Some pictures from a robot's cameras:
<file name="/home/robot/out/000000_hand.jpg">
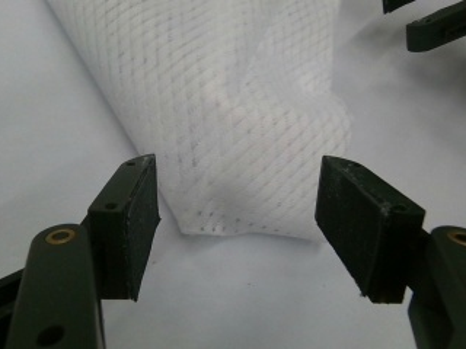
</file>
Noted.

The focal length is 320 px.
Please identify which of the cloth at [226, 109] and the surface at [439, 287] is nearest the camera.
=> The surface at [439, 287] is nearer the lens.
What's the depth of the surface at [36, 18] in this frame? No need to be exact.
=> 17 cm.
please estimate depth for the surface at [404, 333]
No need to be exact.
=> 17 cm from the camera.
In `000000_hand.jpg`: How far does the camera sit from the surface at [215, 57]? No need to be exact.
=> 15 cm or so.
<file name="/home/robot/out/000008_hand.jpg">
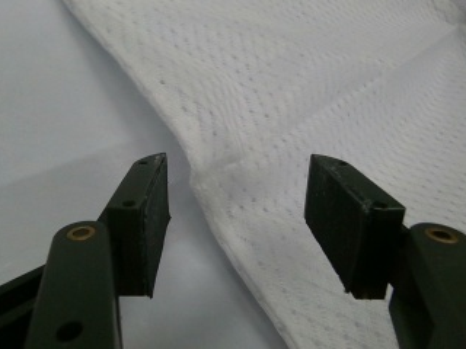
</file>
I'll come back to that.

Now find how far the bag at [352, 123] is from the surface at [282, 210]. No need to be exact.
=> I'd say 8 cm.
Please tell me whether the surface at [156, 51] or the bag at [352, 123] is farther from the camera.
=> The bag at [352, 123] is further away.
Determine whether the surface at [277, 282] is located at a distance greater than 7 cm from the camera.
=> yes
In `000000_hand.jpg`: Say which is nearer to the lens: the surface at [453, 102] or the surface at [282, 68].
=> Should be the surface at [282, 68].
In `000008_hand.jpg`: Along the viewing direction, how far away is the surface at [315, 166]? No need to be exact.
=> Somewhere near 10 cm.
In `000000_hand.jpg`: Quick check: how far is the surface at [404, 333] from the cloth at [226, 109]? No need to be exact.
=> I'd say 14 cm.
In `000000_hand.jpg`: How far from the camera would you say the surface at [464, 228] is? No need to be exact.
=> 7 cm or so.
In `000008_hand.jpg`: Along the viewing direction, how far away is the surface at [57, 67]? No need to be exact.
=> About 13 cm from the camera.
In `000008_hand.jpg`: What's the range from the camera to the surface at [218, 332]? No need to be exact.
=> 12 cm, roughly.
